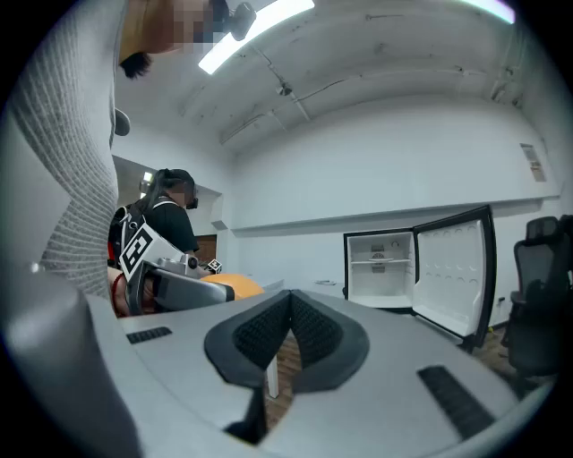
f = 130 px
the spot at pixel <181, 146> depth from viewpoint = 1.76 meters
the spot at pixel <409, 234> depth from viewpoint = 0.62 meters
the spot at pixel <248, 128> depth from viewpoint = 2.12 meters
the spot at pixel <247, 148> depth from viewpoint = 2.59 meters
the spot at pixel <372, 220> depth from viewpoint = 1.34 meters
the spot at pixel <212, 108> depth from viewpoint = 1.76 meters
